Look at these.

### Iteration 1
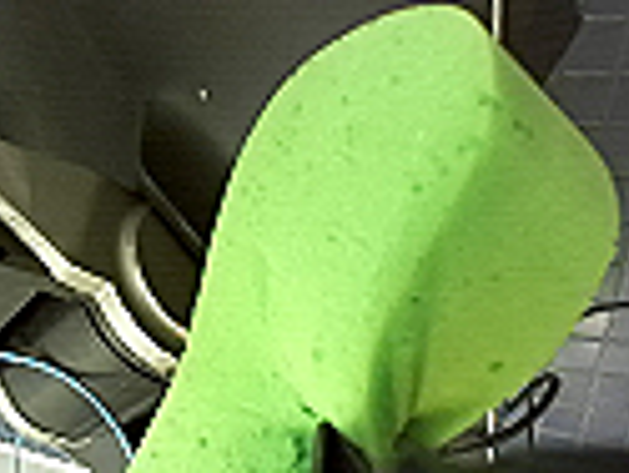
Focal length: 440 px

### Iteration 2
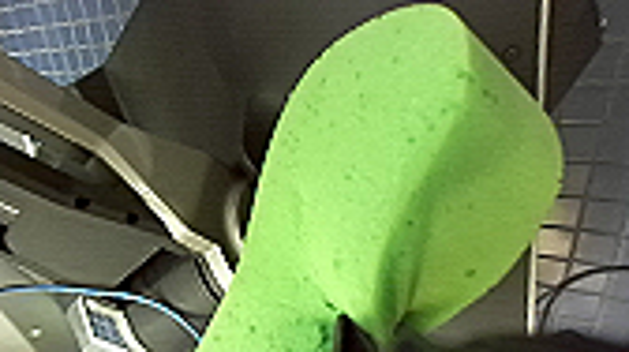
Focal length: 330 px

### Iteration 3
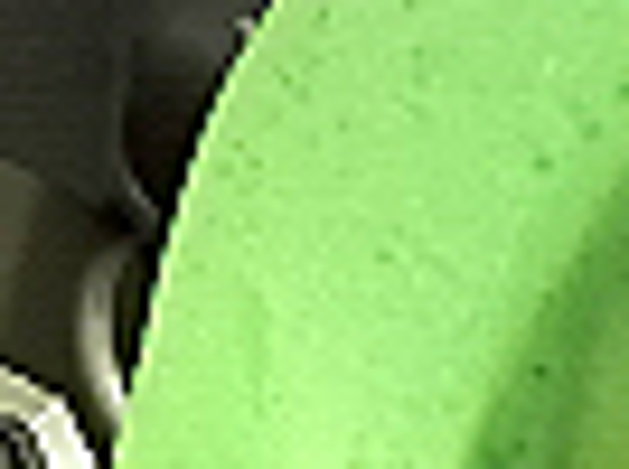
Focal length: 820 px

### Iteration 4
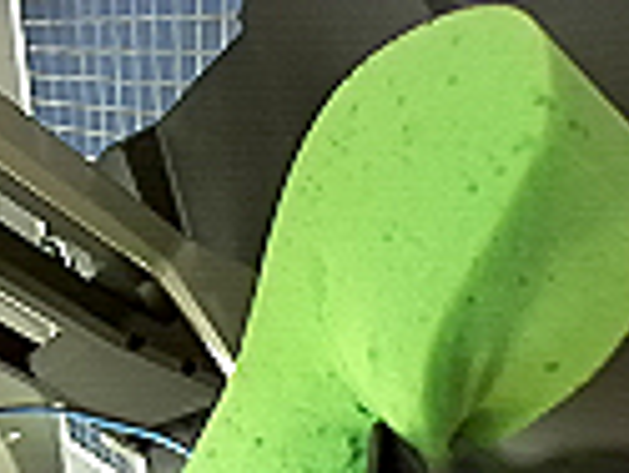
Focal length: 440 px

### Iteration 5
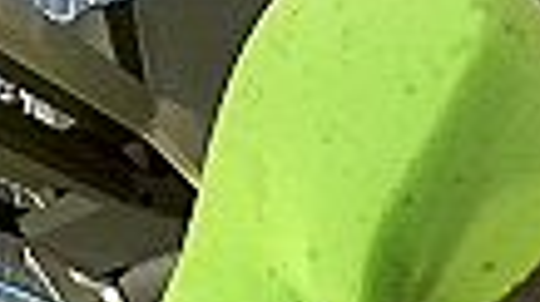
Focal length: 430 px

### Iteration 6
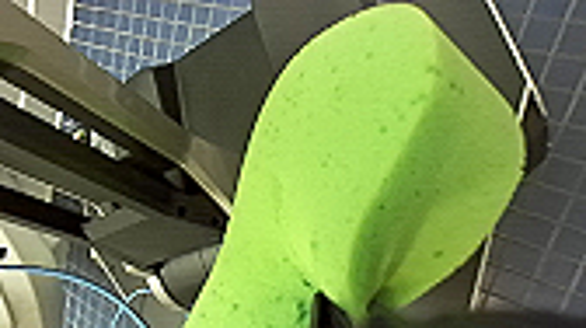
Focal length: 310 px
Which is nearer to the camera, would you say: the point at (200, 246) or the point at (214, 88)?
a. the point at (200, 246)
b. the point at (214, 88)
a.
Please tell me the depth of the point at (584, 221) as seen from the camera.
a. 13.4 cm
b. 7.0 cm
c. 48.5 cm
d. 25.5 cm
c.
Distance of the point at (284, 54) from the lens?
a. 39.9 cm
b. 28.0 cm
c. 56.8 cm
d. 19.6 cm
a.
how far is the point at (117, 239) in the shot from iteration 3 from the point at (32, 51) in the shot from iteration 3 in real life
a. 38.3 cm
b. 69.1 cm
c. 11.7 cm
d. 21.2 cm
c.
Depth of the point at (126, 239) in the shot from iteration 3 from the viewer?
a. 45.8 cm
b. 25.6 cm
b.
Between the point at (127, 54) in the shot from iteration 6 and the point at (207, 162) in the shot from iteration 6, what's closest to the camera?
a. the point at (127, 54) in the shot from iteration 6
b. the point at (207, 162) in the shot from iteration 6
b.
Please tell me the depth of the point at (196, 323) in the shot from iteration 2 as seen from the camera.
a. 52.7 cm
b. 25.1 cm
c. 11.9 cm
b.
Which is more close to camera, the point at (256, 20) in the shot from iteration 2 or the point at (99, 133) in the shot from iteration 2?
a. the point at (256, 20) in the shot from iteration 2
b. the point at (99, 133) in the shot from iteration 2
b.
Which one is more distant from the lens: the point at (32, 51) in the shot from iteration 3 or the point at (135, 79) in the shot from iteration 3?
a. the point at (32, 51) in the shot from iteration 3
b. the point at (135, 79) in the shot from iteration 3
a.
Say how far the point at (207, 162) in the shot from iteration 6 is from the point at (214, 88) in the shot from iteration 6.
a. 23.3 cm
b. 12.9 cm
a.
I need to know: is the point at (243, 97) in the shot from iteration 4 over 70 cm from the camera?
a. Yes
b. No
b.
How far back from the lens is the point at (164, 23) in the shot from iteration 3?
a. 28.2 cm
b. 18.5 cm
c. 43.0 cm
a.
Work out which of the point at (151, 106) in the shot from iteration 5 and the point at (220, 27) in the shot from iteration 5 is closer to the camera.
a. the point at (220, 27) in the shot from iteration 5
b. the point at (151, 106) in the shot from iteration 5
b.
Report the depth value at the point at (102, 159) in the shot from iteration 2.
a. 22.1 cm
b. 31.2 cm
a.
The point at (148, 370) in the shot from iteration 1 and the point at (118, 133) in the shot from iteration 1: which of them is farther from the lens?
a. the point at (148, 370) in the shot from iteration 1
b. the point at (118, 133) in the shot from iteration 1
b.
